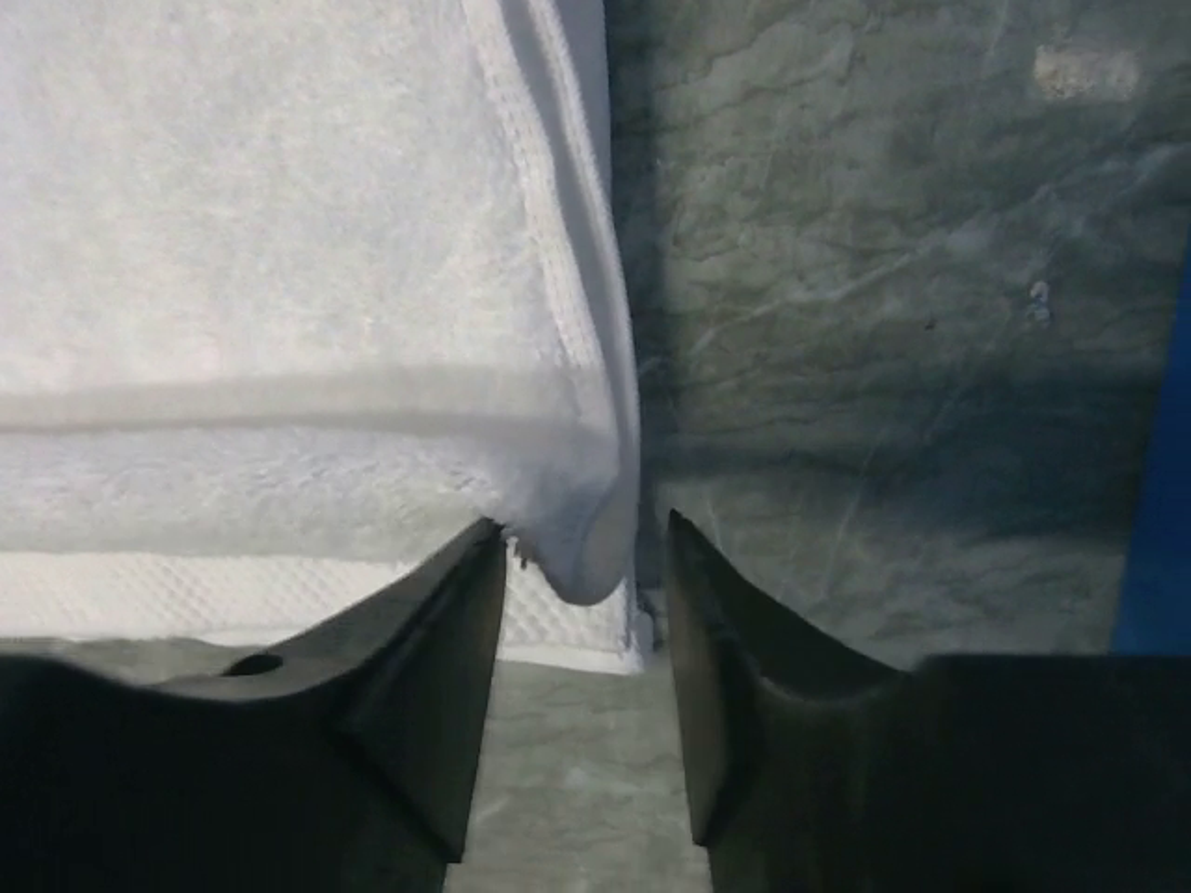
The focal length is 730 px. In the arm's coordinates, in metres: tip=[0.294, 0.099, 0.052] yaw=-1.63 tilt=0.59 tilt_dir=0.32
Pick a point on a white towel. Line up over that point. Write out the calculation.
White towel: pixel (317, 315)
Going straight down, the gripper lands at: (603, 502)
Gap right in the image ≈ -0.081 m
Gap up in the image ≈ 0.036 m
Image right, in the arm's axes = (cos(yaw), sin(yaw)) = (cos(-1.63), sin(-1.63)) = (-0.059, -0.998)
Image up, in the arm's axes = (-sin(yaw), cos(yaw)) = (0.998, -0.059)
Move = gap right × image right + gap up × image up = -0.081 × (-0.059, -0.998) + 0.036 × (0.998, -0.059) = (0.041, 0.079) m
Goal = tip + move = (0.294, 0.099) + (0.041, 0.079) = (0.335, 0.178) m
Distance to move = √(0.041² + 0.079²) = 0.089 m
Lined up already (within 0.02 m)? 0.089 ≥ 0.02, so no
